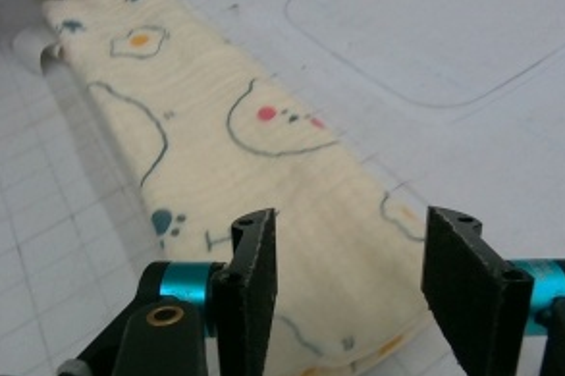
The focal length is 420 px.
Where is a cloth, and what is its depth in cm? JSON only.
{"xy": [232, 153], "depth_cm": 16.2}
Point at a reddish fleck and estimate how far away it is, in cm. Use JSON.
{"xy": [267, 112], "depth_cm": 17.0}
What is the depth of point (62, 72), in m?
0.246
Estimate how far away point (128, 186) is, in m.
0.184
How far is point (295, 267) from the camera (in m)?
0.116
